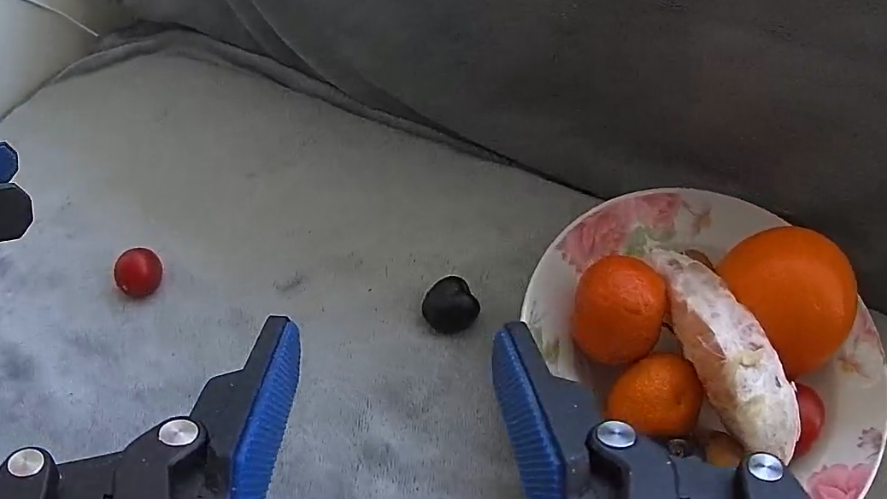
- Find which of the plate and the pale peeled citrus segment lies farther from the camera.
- the plate
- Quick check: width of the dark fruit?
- 23 millimetres
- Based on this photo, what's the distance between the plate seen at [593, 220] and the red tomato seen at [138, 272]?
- 215 millimetres
